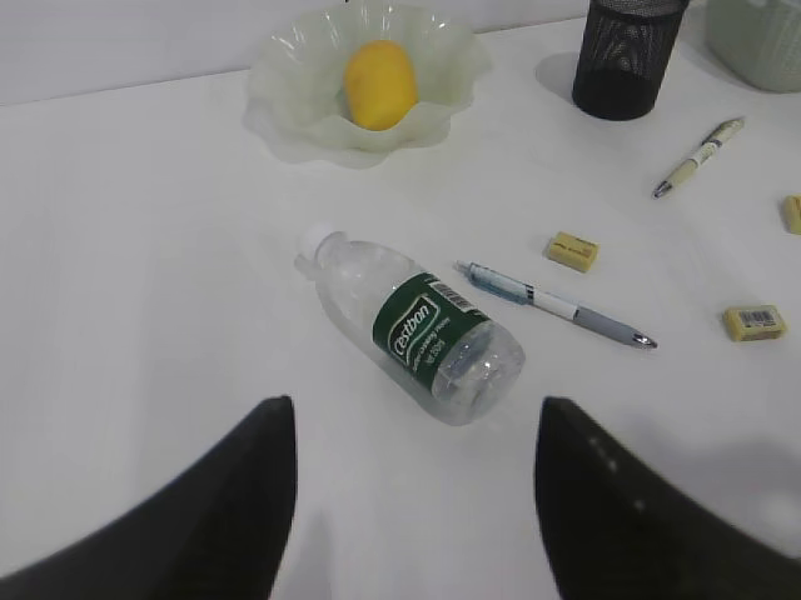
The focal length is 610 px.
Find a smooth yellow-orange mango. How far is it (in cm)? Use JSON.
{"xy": [379, 74], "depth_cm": 53.8}
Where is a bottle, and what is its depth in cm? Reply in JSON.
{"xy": [459, 355], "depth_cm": 35.2}
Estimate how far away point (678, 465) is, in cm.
35.8
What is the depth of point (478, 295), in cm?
44.5
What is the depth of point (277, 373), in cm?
40.6
